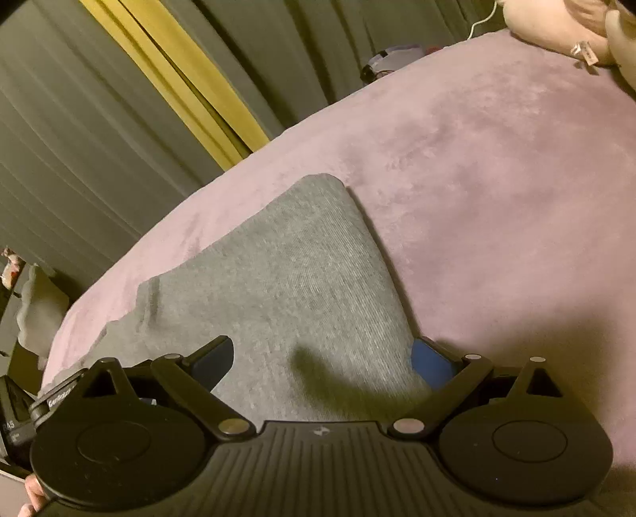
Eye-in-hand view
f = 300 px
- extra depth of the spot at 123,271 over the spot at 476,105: 27 cm.
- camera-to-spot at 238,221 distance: 36 cm.
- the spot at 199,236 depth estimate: 40 cm.
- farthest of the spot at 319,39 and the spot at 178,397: The spot at 319,39.
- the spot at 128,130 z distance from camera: 92 cm.
